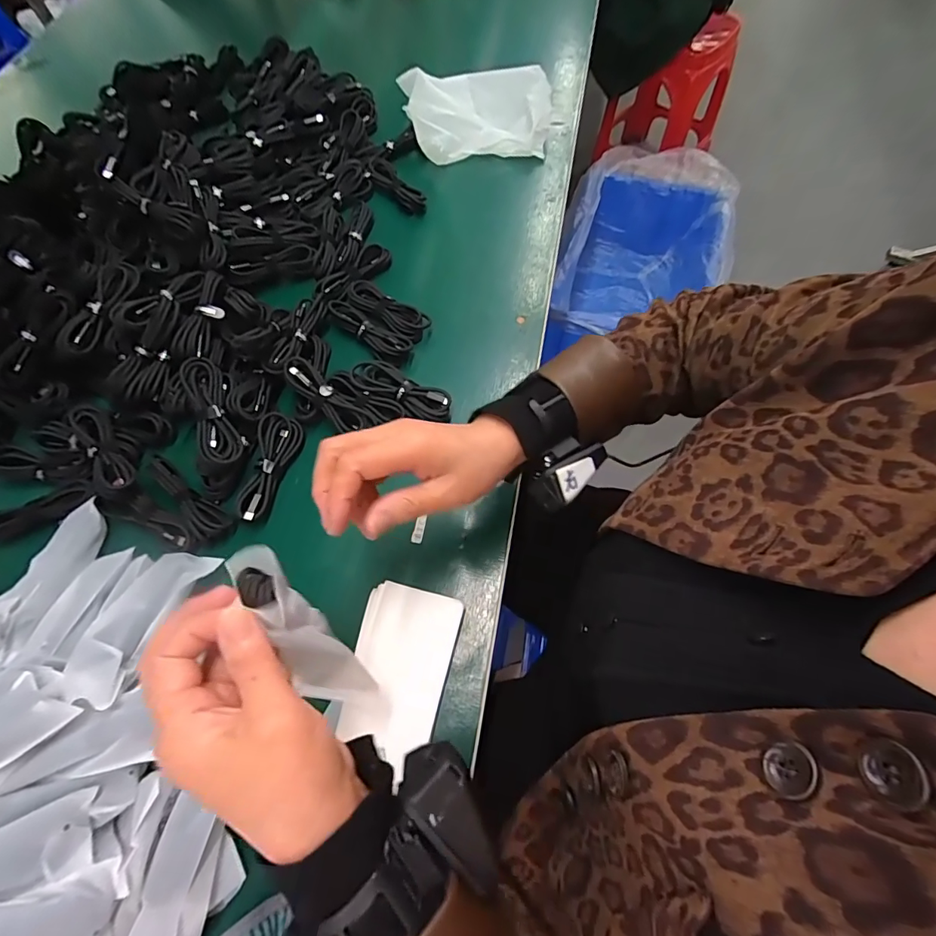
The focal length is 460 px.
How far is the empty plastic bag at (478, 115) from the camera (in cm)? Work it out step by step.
Endpoints: (406, 116), (552, 107)
True size ≈ 21.5 cm
Size in the image = √((552 − 406)² + (116 − 107)²) = 146 px
Depth = focal length × true size ÷ size in the image = 460 × 21.5 ÷ 146 = 67.7 cm
